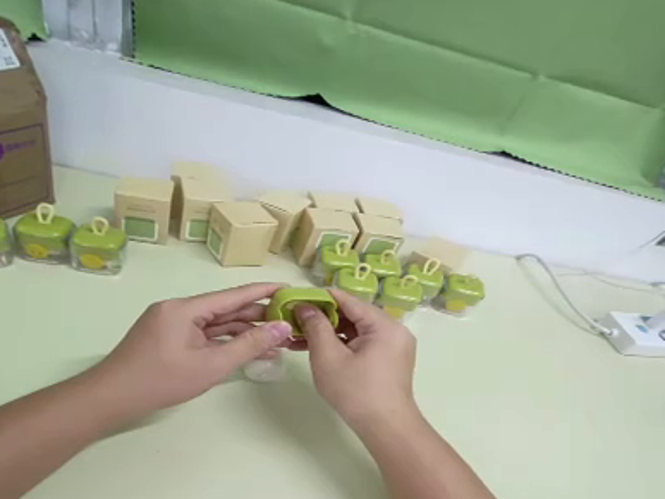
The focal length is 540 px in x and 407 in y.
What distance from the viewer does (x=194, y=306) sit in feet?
1.099

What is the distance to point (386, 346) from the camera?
0.339 metres

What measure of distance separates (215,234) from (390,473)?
38.6 centimetres

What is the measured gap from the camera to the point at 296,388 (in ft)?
1.363

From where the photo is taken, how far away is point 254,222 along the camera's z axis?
21.48 inches

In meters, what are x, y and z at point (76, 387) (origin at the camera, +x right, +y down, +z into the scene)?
(-0.144, 0.100, 0.288)

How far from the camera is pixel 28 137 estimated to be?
1.749 ft

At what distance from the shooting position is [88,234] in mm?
500

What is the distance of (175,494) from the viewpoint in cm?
32.5

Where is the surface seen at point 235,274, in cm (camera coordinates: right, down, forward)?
(-10.1, 3.5, 56.9)

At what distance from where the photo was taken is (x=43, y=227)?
0.497 metres

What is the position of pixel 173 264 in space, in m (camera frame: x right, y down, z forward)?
(-0.159, 0.021, 0.549)

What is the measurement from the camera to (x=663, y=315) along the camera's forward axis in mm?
614

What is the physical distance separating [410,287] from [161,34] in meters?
0.448
